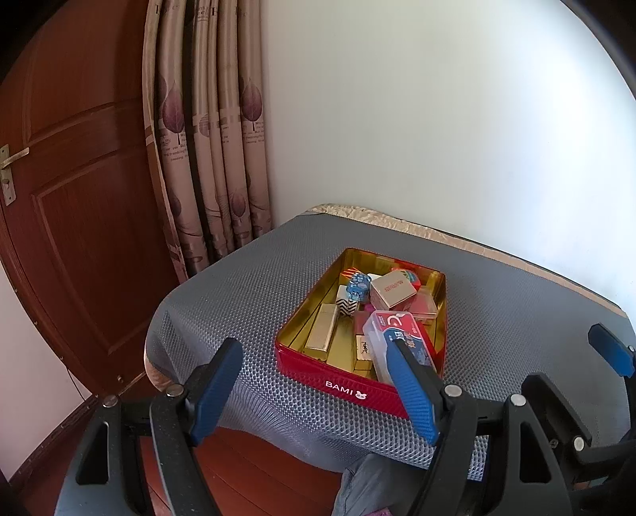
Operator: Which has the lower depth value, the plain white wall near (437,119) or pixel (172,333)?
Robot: Pixel (172,333), by the look of it.
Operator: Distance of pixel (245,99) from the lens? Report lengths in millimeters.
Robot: Roughly 657 millimeters.
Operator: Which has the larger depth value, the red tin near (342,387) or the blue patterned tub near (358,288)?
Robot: The more distant is the blue patterned tub.
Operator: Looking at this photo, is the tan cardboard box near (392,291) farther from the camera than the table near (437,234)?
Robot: no
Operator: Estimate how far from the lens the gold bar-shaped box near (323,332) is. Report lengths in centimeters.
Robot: 29.5 centimeters.
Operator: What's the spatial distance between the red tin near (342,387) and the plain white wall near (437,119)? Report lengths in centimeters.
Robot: I'd say 65.3 centimeters.
